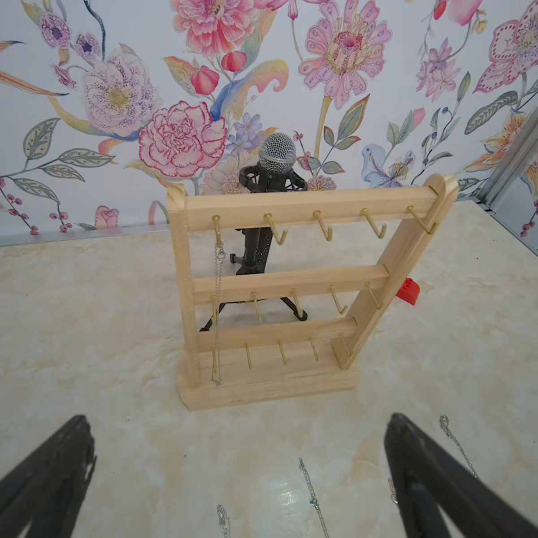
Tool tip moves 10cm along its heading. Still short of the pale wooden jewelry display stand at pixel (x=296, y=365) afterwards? yes
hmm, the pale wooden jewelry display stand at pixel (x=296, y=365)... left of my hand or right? Hmm, right.
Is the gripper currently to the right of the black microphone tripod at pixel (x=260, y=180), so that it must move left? no
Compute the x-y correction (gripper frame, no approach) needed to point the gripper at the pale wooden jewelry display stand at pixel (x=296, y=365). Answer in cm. You'd move 7.8cm right and 22.2cm down.
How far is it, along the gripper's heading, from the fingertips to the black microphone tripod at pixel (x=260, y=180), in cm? 34.5cm forward.
